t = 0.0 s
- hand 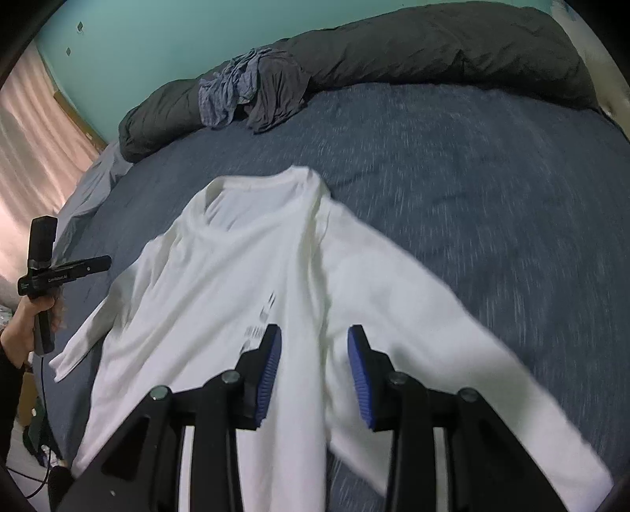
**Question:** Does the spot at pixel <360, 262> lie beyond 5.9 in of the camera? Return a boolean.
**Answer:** True

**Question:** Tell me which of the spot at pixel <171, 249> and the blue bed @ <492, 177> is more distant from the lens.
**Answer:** The spot at pixel <171, 249>.

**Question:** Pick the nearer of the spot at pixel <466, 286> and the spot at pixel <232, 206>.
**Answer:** The spot at pixel <466, 286>.

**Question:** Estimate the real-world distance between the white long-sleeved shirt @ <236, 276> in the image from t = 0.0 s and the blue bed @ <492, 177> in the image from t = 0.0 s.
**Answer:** Approximately 13.2 in.

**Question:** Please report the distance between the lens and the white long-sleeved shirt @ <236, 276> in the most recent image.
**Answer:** Approximately 10.3 in.

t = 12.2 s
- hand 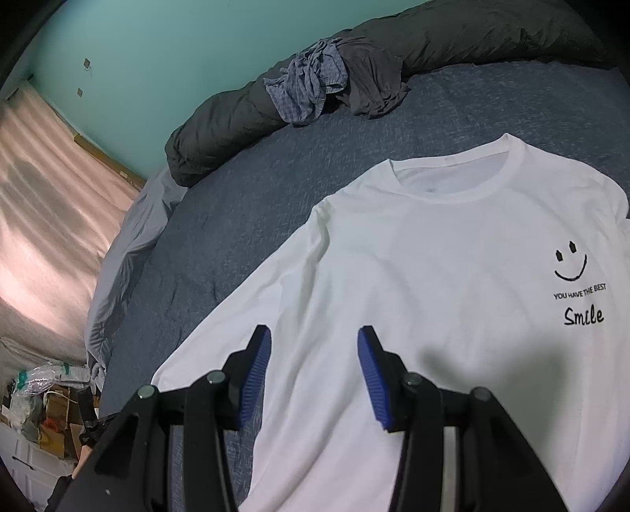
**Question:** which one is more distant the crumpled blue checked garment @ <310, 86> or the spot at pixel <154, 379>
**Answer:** The crumpled blue checked garment @ <310, 86>.

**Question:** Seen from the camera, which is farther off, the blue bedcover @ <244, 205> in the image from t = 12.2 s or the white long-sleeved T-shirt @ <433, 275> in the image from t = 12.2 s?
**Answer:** The blue bedcover.

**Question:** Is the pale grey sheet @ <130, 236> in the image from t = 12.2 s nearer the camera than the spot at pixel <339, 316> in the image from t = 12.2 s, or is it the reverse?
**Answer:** The spot at pixel <339, 316> in the image from t = 12.2 s.

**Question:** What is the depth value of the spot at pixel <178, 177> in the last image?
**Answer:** Approximately 34.0 in.

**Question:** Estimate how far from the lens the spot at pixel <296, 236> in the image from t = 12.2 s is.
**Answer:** Approximately 12.7 in.

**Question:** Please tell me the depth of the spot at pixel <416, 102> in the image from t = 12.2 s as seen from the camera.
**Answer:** Approximately 14.7 in.

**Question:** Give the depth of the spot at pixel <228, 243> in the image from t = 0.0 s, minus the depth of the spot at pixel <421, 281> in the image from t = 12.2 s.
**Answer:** 3.5 in.

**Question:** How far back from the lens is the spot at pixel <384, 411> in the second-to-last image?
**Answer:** Approximately 2.6 in.

